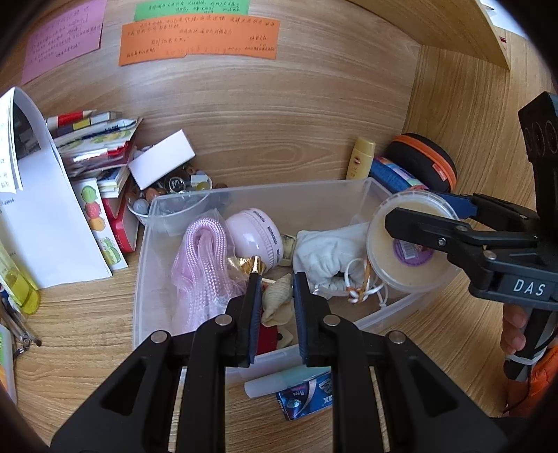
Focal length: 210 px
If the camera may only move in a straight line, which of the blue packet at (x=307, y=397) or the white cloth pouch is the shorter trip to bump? The blue packet
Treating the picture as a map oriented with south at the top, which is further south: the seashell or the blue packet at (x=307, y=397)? The seashell
